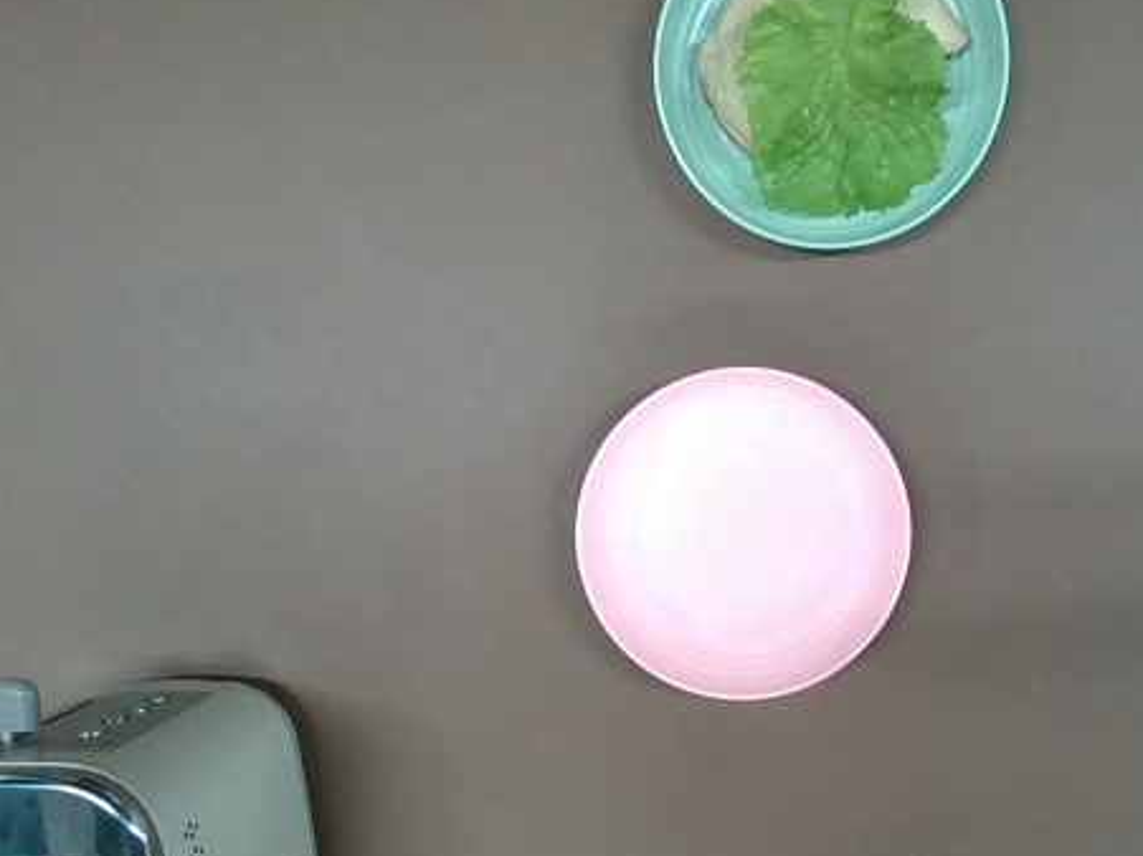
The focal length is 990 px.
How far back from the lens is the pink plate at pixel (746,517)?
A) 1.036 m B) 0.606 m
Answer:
B
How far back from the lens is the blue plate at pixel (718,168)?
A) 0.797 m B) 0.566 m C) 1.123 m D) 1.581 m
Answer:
B
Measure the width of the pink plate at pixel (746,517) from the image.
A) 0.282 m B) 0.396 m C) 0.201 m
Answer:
C
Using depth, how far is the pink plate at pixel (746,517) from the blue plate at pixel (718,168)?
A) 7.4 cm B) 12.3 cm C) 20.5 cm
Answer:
C
